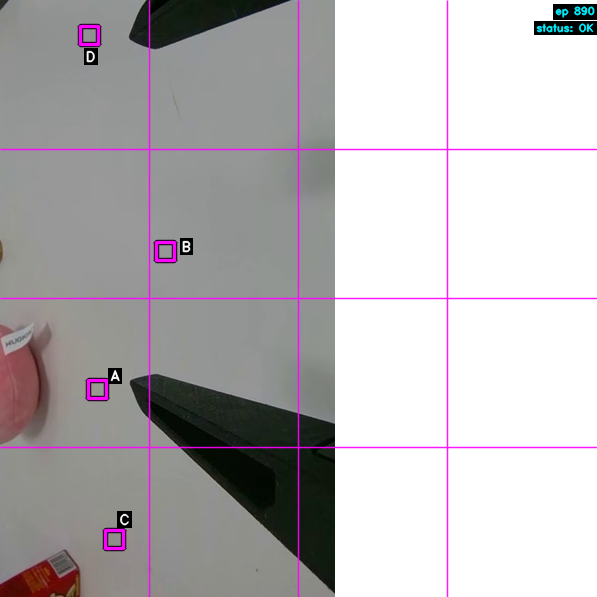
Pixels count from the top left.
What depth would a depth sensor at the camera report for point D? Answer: roughly 13.4 inches
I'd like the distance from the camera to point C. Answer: roughly 15.0 inches
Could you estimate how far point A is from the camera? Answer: roughly 15.0 inches
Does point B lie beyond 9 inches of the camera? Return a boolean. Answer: true
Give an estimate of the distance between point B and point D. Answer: roughly 8.2 inches
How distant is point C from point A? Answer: roughly 4.8 inches
